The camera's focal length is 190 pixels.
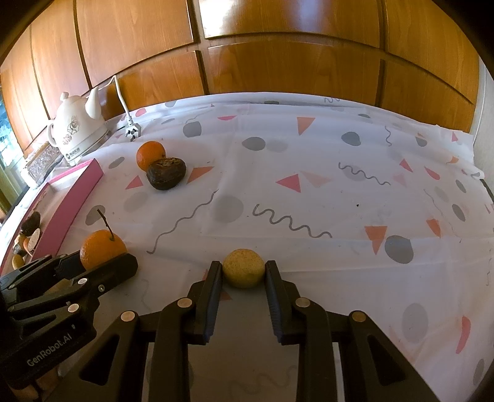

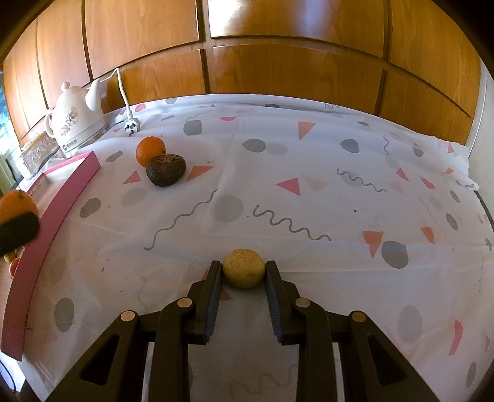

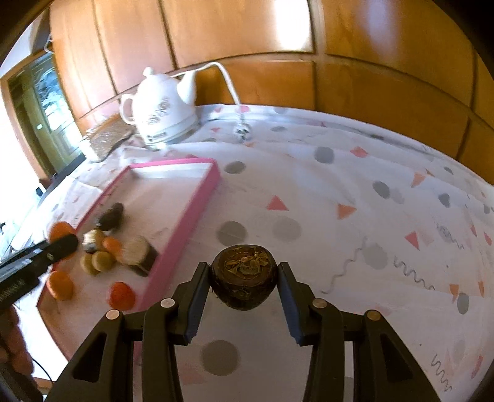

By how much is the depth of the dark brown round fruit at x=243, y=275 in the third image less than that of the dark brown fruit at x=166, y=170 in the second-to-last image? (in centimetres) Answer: 7.2 centimeters.
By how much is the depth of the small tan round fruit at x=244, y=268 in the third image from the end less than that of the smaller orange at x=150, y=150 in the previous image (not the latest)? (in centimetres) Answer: 8.2 centimeters.
